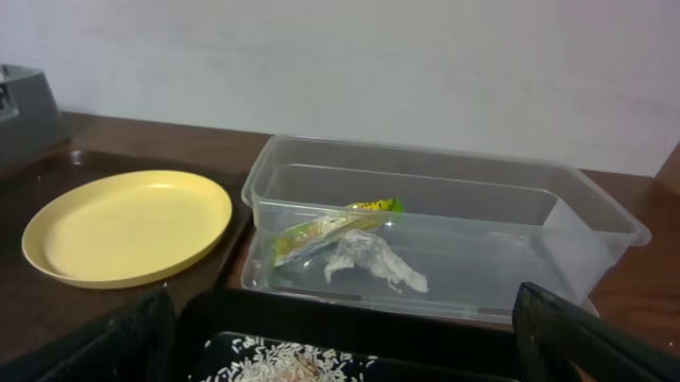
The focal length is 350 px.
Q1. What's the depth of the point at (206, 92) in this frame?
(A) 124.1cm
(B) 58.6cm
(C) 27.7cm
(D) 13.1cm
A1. B

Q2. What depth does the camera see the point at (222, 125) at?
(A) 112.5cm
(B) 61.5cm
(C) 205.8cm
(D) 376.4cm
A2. B

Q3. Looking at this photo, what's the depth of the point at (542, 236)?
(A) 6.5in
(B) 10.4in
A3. B

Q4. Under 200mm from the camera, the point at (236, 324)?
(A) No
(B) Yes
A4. A

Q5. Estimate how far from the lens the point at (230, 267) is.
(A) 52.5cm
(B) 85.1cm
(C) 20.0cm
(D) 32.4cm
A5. D

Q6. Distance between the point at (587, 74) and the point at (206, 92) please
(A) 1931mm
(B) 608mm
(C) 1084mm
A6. B

